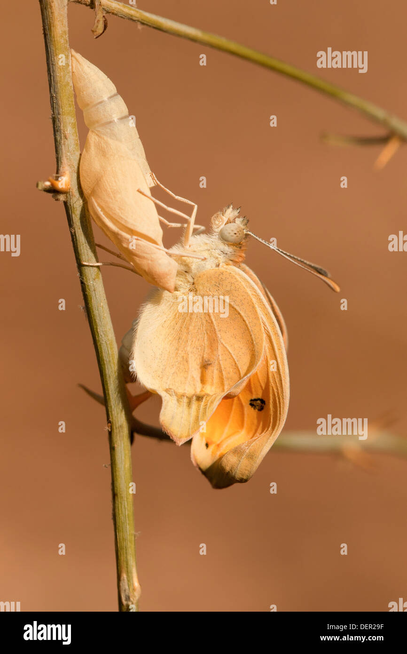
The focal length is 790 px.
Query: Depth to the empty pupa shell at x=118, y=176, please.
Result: ~6.2 centimeters
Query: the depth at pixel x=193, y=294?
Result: ~7.4 centimeters
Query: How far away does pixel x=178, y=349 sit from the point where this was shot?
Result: ~7.2 centimeters
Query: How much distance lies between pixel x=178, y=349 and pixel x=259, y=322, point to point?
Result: ~0.8 centimeters
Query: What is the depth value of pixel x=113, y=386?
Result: ~6.4 centimeters
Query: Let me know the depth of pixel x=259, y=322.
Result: ~7.2 centimeters
